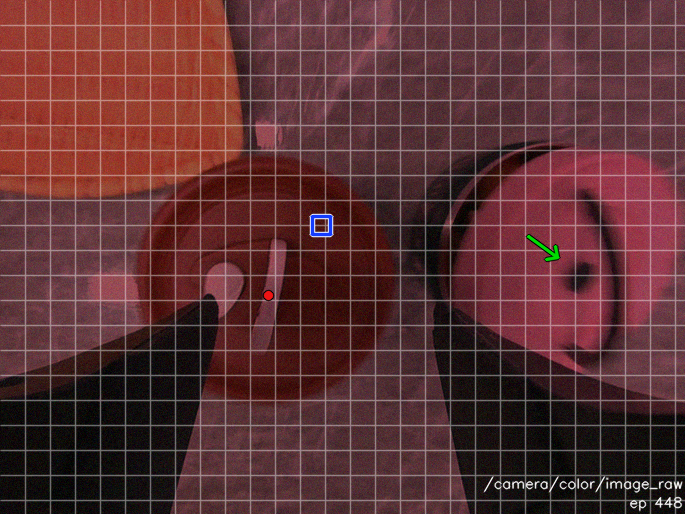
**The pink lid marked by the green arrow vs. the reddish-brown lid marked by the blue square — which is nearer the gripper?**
the reddish-brown lid

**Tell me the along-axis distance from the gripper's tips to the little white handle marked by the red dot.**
16 millimeters

